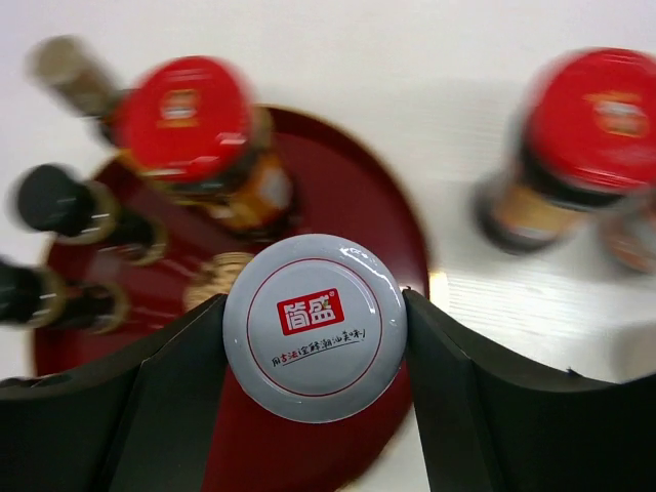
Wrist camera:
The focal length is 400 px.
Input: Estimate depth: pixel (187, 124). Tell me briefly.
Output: Looks like 0.186 m.
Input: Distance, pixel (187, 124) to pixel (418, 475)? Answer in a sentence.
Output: I get 0.252 m.
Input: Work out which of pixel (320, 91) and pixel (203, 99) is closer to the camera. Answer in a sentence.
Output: It's pixel (203, 99).
